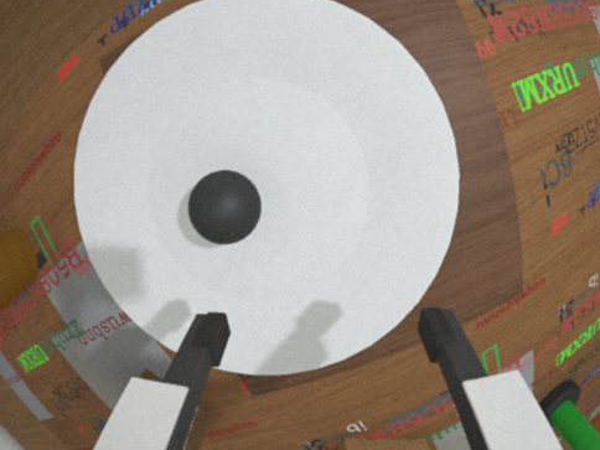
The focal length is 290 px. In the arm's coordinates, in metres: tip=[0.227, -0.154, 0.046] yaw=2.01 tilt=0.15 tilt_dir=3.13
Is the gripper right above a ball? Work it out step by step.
Ball: pixel (225, 207)
Where the gripper would land: (314, 257)
Offset right in the image ~ -0.046 m
Offset up in the image ~ 0.044 m
Image right, in the arm's axes = (cos(yaw), sin(yaw)) = (cos(2.01), sin(2.01)) = (-0.425, 0.905)
Image up, in the arm's axes = (-sin(yaw), cos(yaw)) = (-0.905, -0.425)
Move = offset right * image right + offset up * image up = -0.046 * (-0.425, 0.905) + 0.044 * (-0.905, -0.425) = (-0.020, -0.060) m
Goal = tip + move = (0.227, -0.154) + (-0.020, -0.060) = (0.207, -0.214) m
Length of the move = sqrt((-0.020)**2 + (-0.060)**2) = 0.063 m
Lined up (within 0.02 m)? 0.063 >= 0.02, so no
